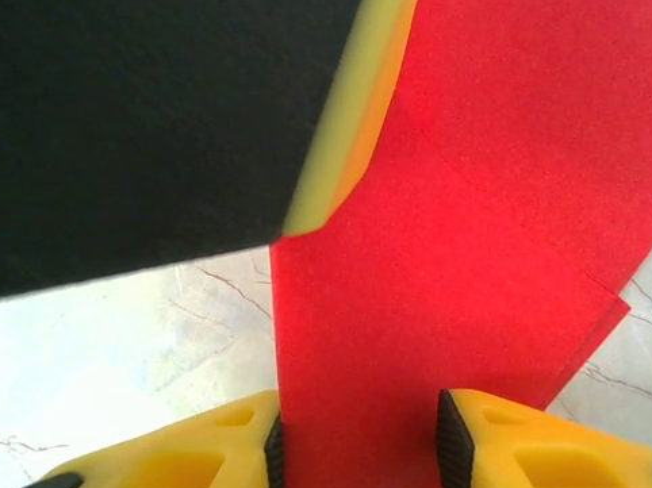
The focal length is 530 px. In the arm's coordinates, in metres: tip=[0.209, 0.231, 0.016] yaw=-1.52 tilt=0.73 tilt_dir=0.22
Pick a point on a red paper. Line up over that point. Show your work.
Red paper: pixel (603, 33)
Spot straight below the gripper: (371, 416)
Gap right in the image ≈ 0.048 m
Gap up in the image ≈ 0.072 m
Image right, in the arm's axes = (cos(yaw), sin(yaw)) = (cos(-1.52), sin(-1.52)) = (0.051, -0.999)
Image up, in the arm's axes = (-sin(yaw), cos(yaw)) = (0.999, 0.051)
Move = gap right * image right + gap up * image up = 0.048 * (0.051, -0.999) + 0.072 * (0.999, 0.051) = (0.074, -0.044) m
Target = tip + move = (0.209, 0.231) + (0.074, -0.044) = (0.283, 0.187) m
Length of the move = sqrt(0.074^2 + (-0.044)^2) = 0.086 m
Lined up before the move (within 0.02 m)? 0.086 >= 0.02, so no
